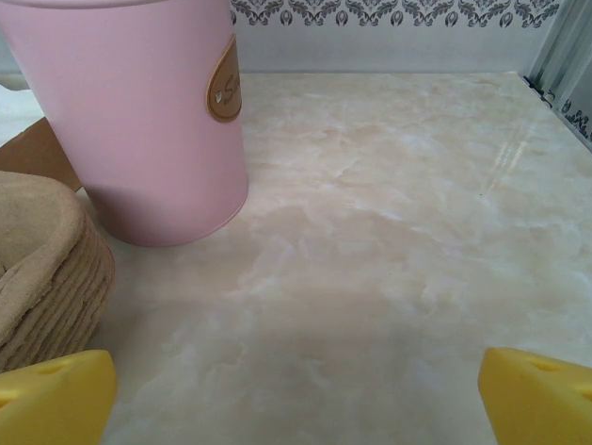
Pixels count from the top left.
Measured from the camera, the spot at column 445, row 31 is 0.408 metres away.
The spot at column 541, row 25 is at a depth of 0.404 metres.
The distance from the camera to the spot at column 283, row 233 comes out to 0.240 metres.
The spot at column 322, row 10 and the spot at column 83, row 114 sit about 0.310 metres from each other.
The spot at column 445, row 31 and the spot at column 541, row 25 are 0.104 metres apart.
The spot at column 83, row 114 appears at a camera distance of 0.171 metres.
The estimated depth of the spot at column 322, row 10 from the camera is 0.393 metres.
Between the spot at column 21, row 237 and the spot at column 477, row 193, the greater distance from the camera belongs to the spot at column 477, row 193.
